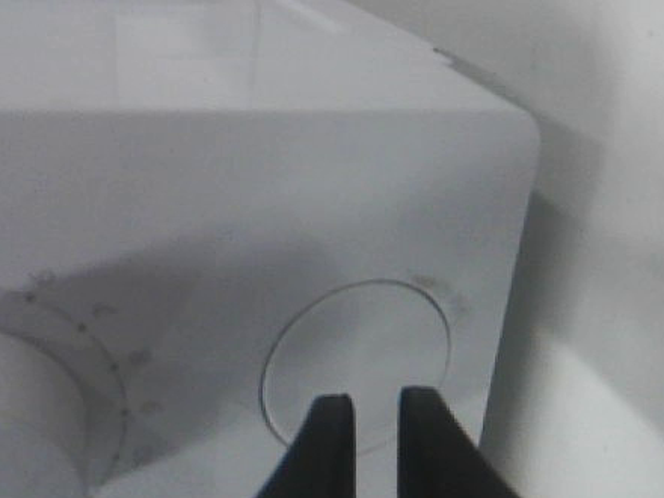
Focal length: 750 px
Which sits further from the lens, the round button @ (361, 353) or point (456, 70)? Point (456, 70).
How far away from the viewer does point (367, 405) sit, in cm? 13.2 centimetres.
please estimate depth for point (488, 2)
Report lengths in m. 0.168 metres.
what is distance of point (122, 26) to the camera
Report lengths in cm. 14.7 centimetres.
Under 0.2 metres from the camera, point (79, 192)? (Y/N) Y.
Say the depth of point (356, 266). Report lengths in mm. 119 millimetres.
